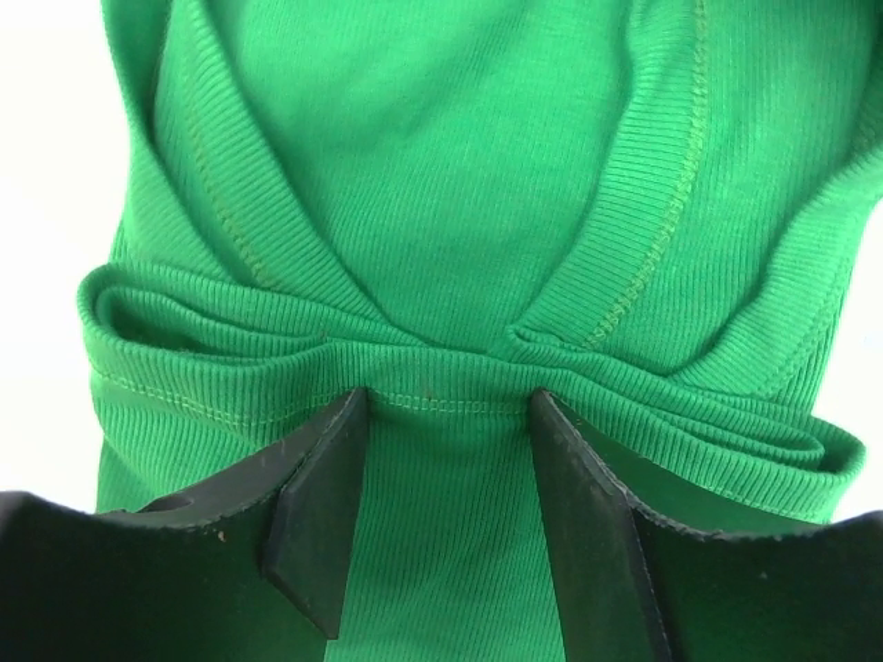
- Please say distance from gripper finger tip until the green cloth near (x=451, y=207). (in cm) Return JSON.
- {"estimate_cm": 5.3}
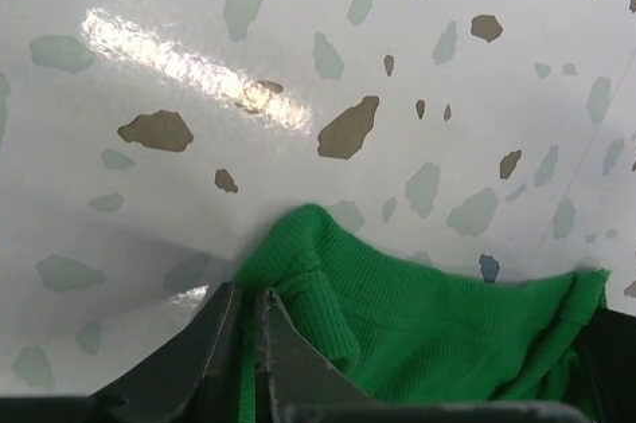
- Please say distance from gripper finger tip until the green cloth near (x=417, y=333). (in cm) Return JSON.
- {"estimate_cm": 8.0}
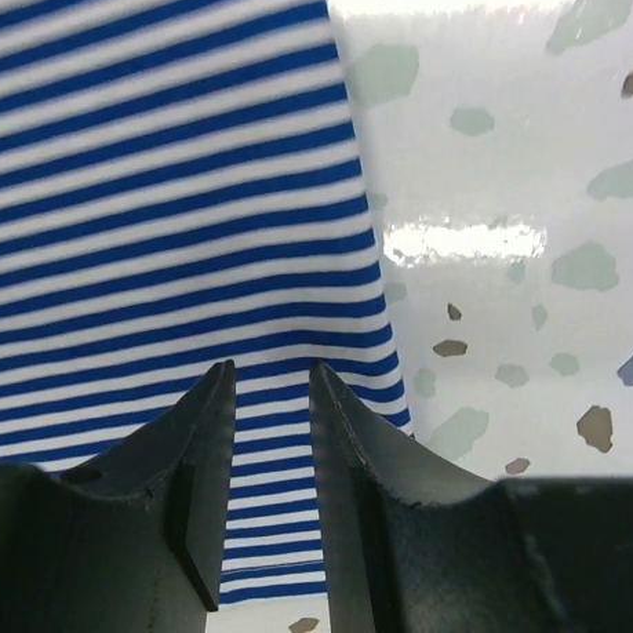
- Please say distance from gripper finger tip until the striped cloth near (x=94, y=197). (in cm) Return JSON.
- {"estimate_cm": 7.4}
